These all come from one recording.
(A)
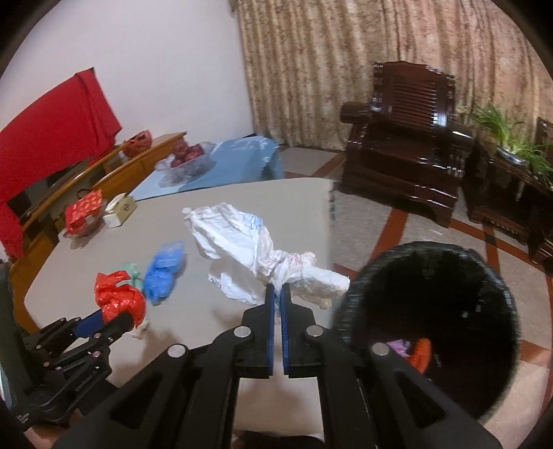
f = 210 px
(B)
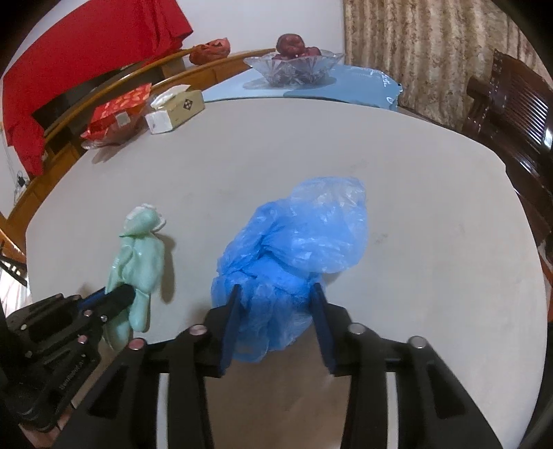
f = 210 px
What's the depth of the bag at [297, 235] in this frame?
0.121 m or so.
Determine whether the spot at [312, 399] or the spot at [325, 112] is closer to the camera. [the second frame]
The spot at [312, 399], by the look of it.
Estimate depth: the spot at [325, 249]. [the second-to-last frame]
Its depth is about 0.395 m.
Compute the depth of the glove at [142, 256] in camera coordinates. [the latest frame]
0.141 m or so.
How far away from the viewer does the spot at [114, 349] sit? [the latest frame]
It's about 0.115 m away.
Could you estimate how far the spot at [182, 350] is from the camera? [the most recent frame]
It's about 0.064 m away.
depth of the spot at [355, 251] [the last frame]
About 0.120 m.
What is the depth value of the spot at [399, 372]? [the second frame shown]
Approximately 0.062 m.
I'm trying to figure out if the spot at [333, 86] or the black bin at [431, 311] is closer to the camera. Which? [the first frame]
The black bin at [431, 311] is closest.
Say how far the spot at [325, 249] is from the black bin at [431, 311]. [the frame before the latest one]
Approximately 0.271 m.
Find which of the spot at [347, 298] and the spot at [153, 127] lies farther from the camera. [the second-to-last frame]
The spot at [153, 127] is deeper.
